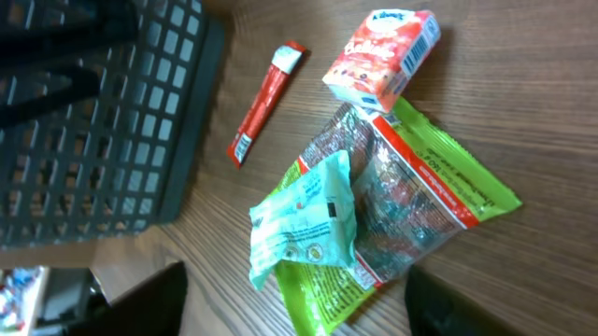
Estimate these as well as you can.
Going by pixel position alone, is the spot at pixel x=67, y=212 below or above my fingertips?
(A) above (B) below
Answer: (A) above
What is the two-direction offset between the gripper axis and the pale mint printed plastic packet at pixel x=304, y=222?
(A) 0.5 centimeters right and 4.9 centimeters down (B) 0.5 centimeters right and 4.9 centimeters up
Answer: (A) 0.5 centimeters right and 4.9 centimeters down
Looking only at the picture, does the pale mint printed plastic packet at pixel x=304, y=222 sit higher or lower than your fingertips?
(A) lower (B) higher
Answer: (B) higher
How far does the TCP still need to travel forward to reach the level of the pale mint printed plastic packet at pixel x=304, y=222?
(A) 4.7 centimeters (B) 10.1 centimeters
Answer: (B) 10.1 centimeters
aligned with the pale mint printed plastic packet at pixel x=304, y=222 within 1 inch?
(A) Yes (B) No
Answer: (B) No
